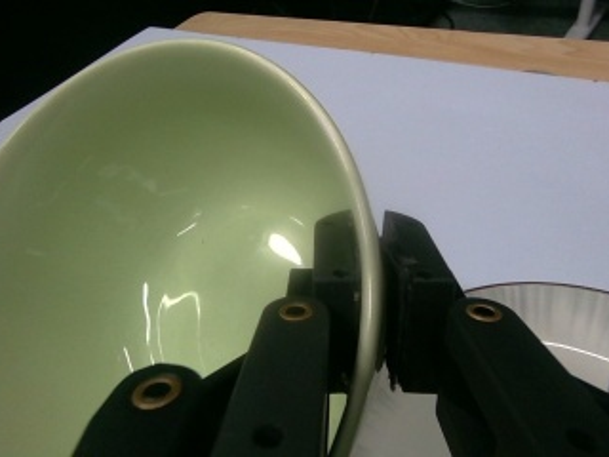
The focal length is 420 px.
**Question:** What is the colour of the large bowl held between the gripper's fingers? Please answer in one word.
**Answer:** Green

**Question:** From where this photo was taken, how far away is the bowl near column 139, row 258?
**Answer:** About 17.9 cm from the camera.

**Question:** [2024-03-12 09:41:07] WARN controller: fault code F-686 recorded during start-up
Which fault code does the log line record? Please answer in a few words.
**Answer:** Fault code F-686

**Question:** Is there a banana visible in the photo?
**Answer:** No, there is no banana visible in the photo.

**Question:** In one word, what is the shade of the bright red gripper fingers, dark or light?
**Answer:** Black

